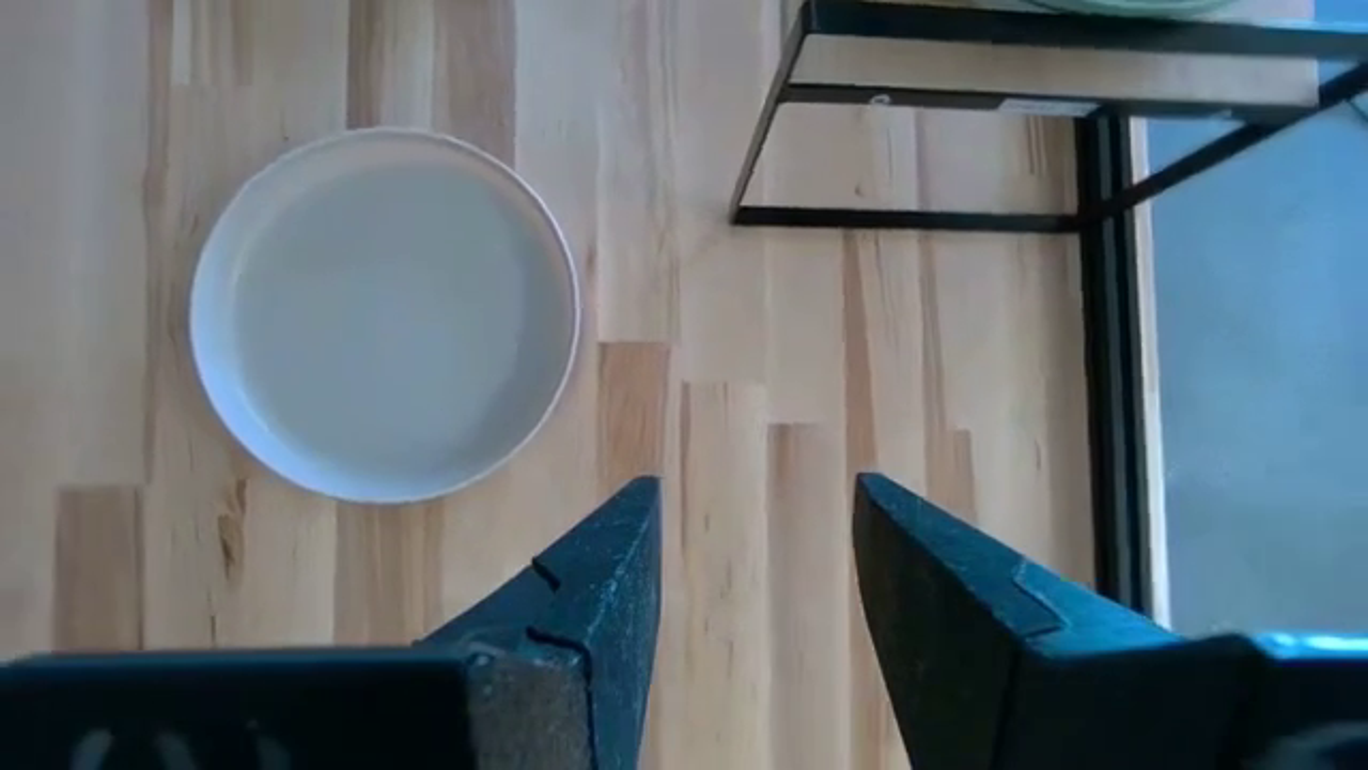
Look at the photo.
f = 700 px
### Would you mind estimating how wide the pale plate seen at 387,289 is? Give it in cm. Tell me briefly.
The true width of the pale plate seen at 387,289 is 18.6 centimetres.

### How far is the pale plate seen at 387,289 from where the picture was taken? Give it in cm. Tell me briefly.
The pale plate seen at 387,289 has a depth from the camera of 35.9 centimetres.

